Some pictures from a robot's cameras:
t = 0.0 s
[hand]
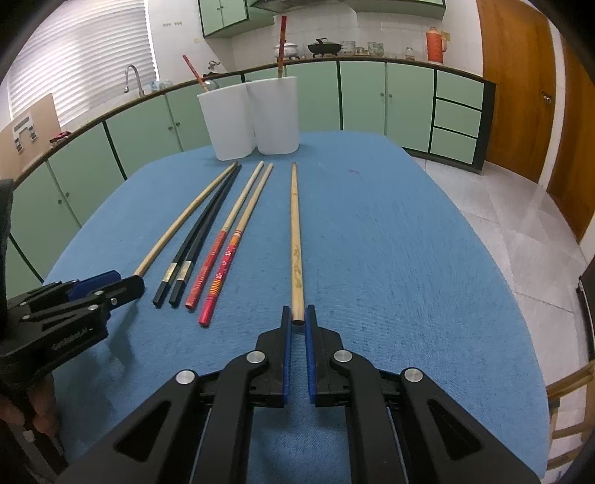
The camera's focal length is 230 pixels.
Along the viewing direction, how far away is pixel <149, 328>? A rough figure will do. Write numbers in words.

Thirteen centimetres.

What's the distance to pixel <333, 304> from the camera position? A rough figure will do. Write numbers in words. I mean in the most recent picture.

Fourteen centimetres.

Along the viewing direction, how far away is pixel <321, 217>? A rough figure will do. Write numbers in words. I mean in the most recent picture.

Twenty centimetres.

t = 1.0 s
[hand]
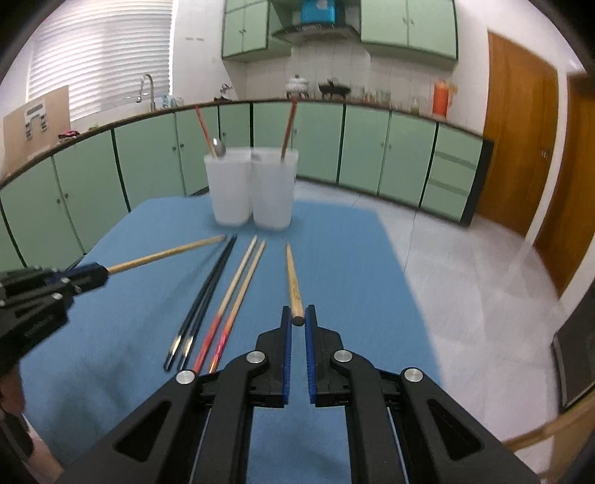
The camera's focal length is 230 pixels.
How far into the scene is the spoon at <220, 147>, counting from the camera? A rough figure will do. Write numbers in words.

Thirty-six centimetres.

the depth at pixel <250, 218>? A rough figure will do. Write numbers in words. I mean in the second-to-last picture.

Twenty-one centimetres.

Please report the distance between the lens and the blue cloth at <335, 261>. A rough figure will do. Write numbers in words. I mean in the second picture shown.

Thirty-two centimetres.

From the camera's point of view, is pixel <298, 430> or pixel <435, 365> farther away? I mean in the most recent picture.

Pixel <435, 365>.

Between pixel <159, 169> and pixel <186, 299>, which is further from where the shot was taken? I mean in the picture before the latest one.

Pixel <159, 169>.

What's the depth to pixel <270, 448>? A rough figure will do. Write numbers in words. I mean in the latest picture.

Thirteen centimetres.

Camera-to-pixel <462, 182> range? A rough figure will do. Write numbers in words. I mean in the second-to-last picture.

One hundred twenty-two centimetres.

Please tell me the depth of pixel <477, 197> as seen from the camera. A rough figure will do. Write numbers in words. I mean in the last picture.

One hundred thirty-two centimetres.

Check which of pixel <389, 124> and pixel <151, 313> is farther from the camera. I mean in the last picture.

Pixel <389, 124>.

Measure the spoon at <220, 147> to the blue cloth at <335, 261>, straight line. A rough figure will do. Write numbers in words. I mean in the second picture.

Twenty-eight centimetres.

